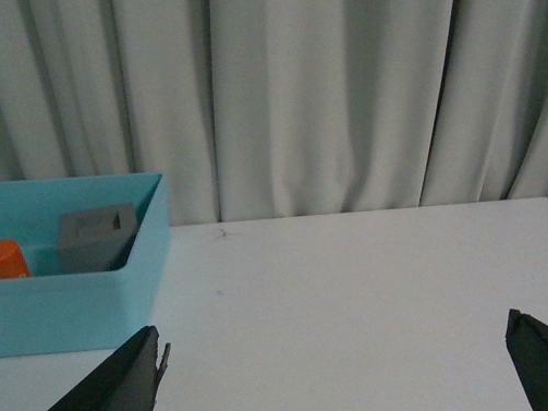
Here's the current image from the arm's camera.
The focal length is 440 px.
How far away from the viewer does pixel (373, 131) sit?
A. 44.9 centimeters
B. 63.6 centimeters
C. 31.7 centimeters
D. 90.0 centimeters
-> B
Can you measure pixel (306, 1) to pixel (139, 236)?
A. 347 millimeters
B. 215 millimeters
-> A
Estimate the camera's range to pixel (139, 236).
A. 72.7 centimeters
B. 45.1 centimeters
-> B
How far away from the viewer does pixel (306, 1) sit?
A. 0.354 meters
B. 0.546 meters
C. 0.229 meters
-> B
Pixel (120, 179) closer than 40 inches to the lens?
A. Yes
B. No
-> A
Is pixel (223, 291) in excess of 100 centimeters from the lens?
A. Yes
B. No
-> B
